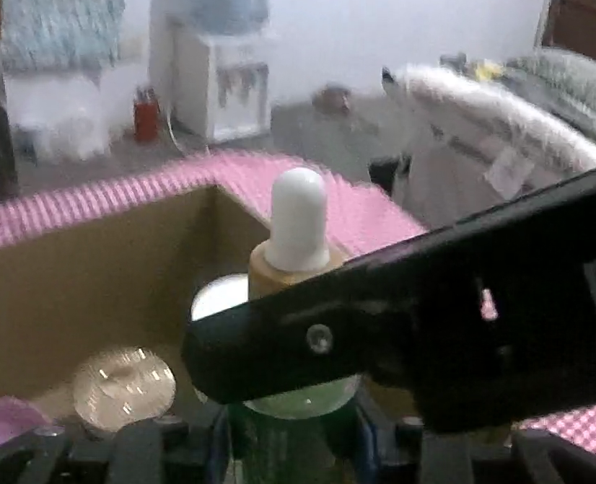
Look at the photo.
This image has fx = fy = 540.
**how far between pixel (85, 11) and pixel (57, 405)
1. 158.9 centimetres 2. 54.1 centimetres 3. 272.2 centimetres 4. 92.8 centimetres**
1

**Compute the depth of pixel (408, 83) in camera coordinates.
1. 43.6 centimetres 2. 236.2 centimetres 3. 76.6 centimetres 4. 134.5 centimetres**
3

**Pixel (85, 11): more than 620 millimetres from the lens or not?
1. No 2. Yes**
2

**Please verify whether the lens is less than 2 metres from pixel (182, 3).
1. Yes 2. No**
1

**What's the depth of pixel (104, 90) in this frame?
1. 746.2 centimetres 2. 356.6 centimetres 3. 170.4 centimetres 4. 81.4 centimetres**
3

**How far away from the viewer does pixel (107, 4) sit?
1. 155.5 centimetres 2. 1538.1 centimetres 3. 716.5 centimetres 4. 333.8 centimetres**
1

